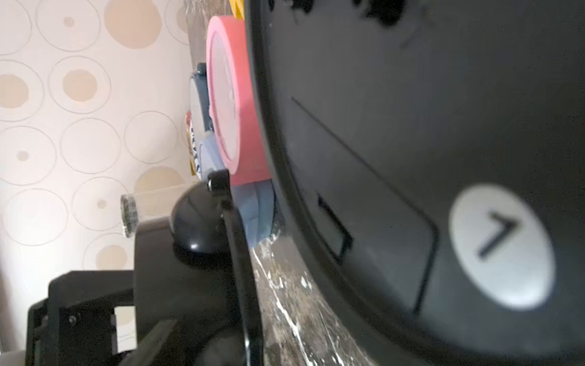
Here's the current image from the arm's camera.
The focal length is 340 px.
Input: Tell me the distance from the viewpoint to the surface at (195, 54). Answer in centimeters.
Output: 60.3 cm
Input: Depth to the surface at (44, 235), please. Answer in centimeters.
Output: 68.8 cm
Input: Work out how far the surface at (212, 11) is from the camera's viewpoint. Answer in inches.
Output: 16.3 in
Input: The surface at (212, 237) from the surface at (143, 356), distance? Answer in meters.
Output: 0.061 m
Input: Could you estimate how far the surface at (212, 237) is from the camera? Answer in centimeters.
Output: 13.9 cm
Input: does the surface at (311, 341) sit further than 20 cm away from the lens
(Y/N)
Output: Y
